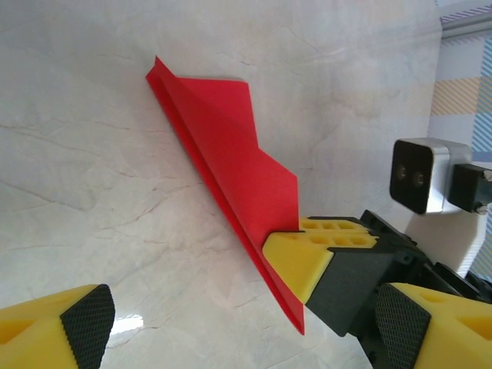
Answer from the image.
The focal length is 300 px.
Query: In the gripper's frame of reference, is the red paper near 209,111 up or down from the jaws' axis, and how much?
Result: The gripper should go 3.7 cm up.
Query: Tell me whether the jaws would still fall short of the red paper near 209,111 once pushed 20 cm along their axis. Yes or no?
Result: No.
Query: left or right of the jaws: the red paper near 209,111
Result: My answer: left.
